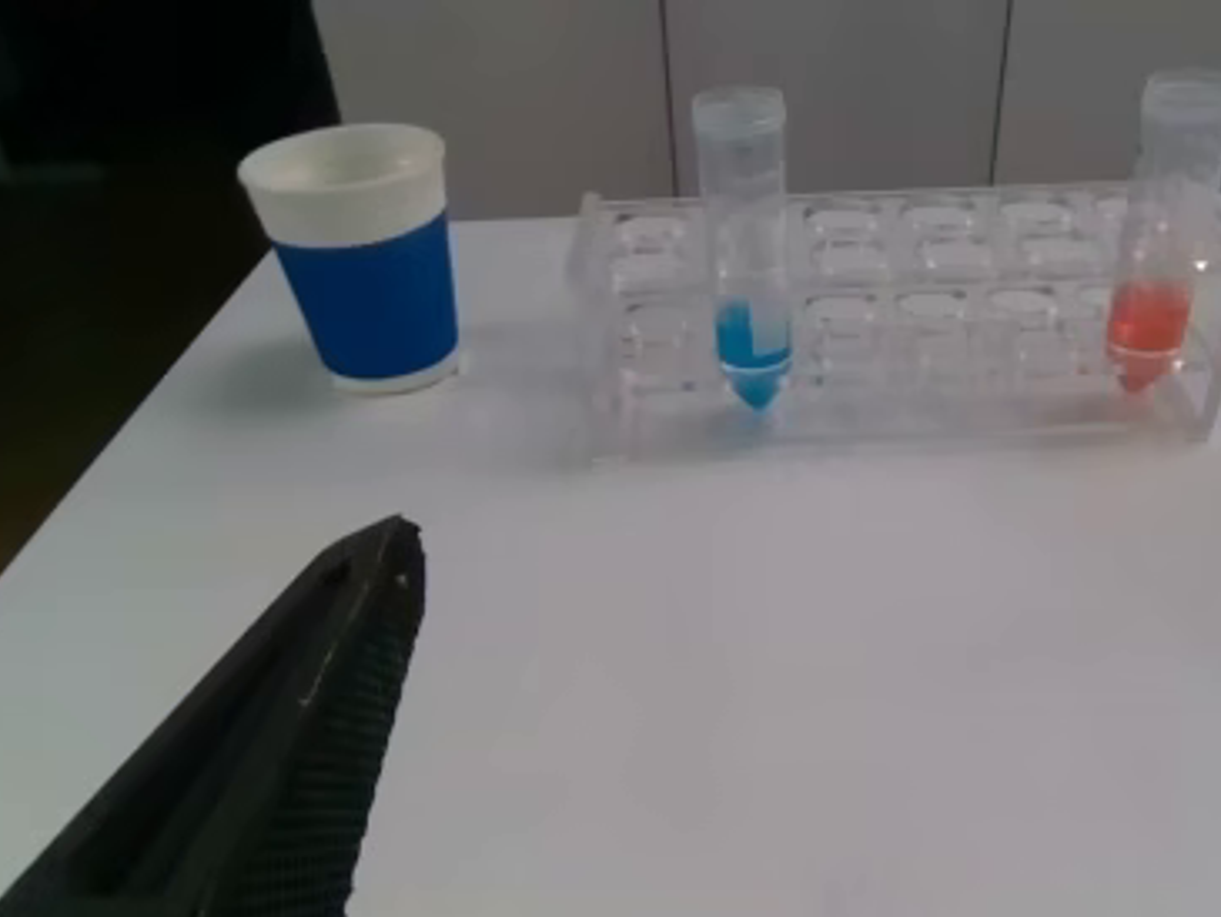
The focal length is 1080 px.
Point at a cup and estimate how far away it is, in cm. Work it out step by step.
Position in the image: (356, 245)
Edges: (338, 129), (358, 389)
Span in pixels = sqrt((358 - 338)**2 + (389 - 129)**2) = 261 px
True span ~ 10.7 cm
Distance from the camera = focal length * true span / span in pixels = 1080 * 10.7 / 261 = 44.3 cm
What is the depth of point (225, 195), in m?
2.689
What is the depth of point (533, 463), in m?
0.421
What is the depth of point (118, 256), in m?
2.452
